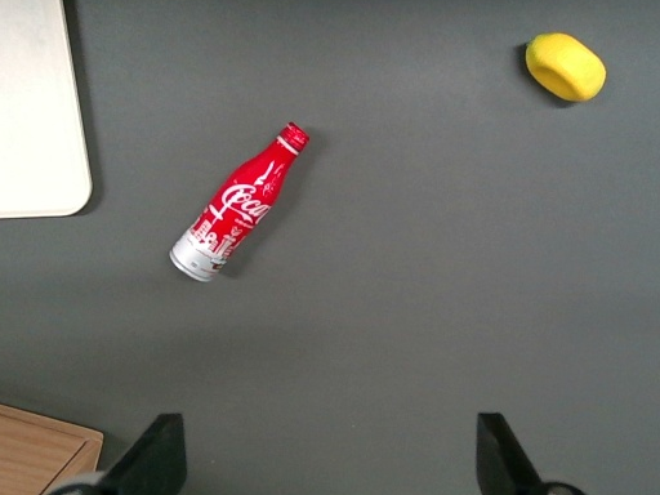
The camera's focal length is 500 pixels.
camera distance: the surface at x=505, y=13 less than the surface at x=146, y=477?
Answer: No
the depth at the cream tray at x=0, y=79? Don't use digits.
Answer: Fifty-two centimetres
Which object has the greater depth, the surface at x=18, y=325 or the coke bottle at x=236, y=203?
Answer: The surface at x=18, y=325
